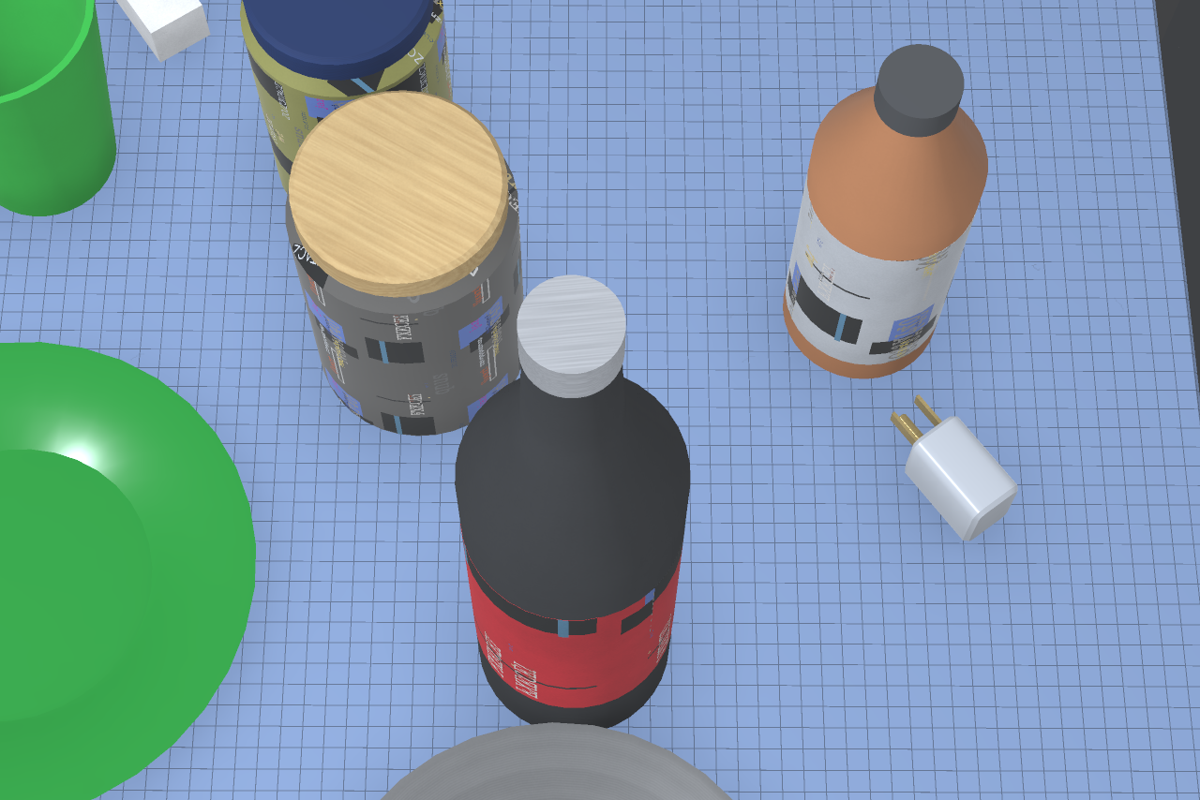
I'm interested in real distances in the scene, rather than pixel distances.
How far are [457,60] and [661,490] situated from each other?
14.02 inches

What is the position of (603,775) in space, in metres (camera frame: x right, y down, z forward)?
(0.001, 0.143, 0.854)

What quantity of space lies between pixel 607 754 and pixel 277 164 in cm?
28.9

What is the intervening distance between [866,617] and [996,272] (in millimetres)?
167

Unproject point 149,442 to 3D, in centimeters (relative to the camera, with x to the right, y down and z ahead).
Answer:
(-18.3, 1.7, 91.0)

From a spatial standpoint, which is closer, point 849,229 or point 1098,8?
point 849,229

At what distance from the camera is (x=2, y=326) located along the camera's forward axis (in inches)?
37.08

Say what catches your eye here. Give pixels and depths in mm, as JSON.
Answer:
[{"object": "charger", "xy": [956, 473], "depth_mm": 884}, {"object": "jar", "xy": [408, 259], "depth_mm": 795}]

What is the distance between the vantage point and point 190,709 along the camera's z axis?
0.862m

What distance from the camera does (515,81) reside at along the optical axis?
3.248 feet

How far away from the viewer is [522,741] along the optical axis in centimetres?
85.2

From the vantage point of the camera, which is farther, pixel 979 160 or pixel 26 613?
pixel 26 613

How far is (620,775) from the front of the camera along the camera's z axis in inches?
33.57

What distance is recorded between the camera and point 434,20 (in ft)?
2.815

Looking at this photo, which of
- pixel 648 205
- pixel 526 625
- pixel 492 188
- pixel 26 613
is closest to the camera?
pixel 526 625

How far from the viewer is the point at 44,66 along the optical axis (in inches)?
37.94

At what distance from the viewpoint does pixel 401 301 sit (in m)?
0.807

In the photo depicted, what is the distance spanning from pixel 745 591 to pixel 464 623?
11.4 centimetres
